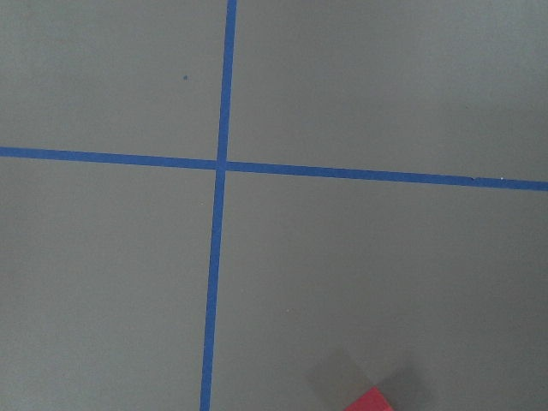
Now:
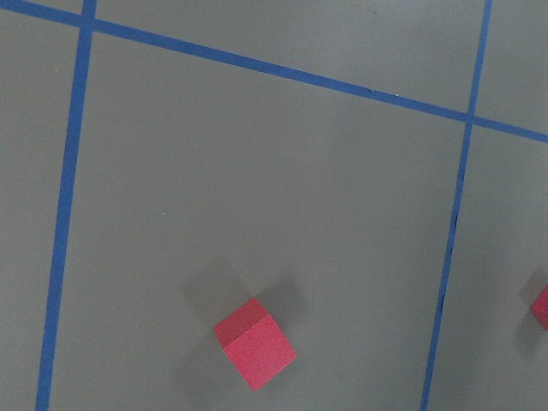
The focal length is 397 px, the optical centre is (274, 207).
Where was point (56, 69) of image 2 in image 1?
[201, 203]
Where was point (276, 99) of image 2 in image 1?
[379, 201]
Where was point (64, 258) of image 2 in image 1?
[212, 352]
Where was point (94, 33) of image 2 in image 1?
[226, 172]
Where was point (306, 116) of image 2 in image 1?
[410, 211]
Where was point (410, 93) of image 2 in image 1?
[517, 175]
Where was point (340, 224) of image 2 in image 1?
[456, 312]
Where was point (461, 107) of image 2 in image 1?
out of view
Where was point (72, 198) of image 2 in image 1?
[216, 302]
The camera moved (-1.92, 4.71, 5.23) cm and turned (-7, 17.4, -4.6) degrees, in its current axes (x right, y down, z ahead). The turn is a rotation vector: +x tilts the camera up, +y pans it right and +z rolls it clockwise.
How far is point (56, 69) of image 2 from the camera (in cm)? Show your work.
Match in image 1: (201, 203)
Lens distortion: small
Without the rotation = (201, 203) rotated by (7, -17.4, 4.6) degrees = (66, 139)
Disparity in y = 139 - 69 = 70 px
Pixels from centre = 139 - 207 = -68 px
Depth = (focal length * move down - pixels from centre * move ahead) / disparity = (397 * 4.71 - (-68) * 5.23) / 70 = (1869.87 - (-355.64)) / 70 = 2225.51 / 70 = 31.8 cm
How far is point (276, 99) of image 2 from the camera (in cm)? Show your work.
Match in image 1: (379, 201)
Lens distortion: small
Without the rotation = (379, 201) rotated by (7, -17.4, 4.6) degrees = (258, 156)
Disparity in y = 156 - 99 = 57 px
Pixels from centre = 156 - 207 = -51 px
Depth = (focal length * move down - pixels from centre * move ahead) / disparity = (397 * 4.71 - (-51) * 5.23) / 57 = (1869.87 - (-266.73)) / 57 = 2136.6 / 57 = 37.5 cm
